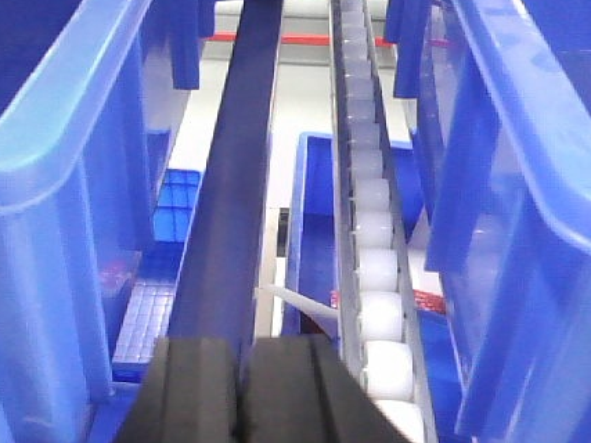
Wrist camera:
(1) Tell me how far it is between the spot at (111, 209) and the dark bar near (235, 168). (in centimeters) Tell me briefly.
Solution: The straight-line distance between the spot at (111, 209) and the dark bar near (235, 168) is 14.8 cm.
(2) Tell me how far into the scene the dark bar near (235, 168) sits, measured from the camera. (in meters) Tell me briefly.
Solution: The range from the camera to the dark bar near (235, 168) is 0.430 m.
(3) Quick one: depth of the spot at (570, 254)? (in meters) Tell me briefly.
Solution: The distance from the camera to the spot at (570, 254) is 0.205 m.
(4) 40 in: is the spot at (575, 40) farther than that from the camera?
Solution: no
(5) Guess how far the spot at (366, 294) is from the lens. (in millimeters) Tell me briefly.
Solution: The spot at (366, 294) sits 395 mm from the camera.
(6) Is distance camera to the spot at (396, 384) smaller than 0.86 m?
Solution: yes
